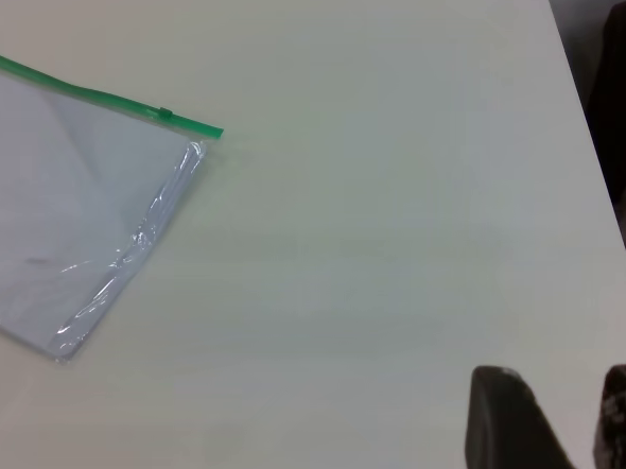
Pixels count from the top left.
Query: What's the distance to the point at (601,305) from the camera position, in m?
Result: It's roughly 0.522m from the lens.
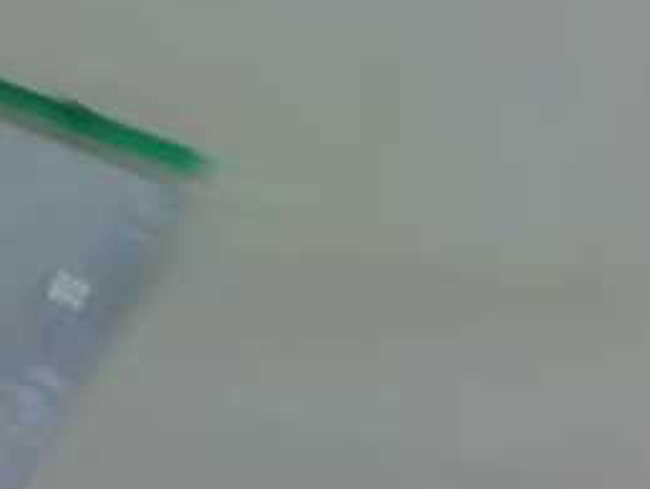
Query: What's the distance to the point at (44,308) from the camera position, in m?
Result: It's roughly 0.578m from the lens.
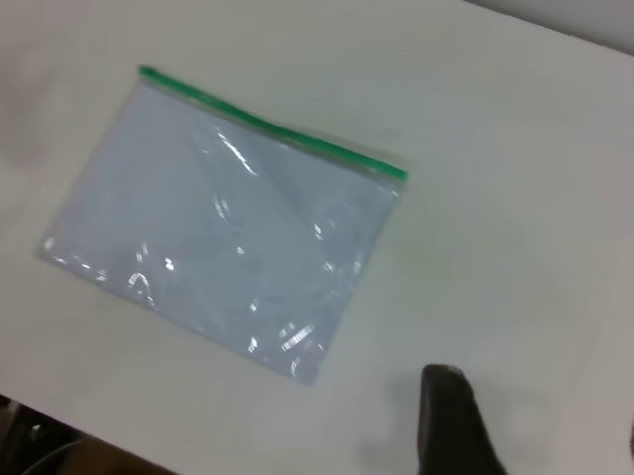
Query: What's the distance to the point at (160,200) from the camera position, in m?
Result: It's roughly 0.648m from the lens.
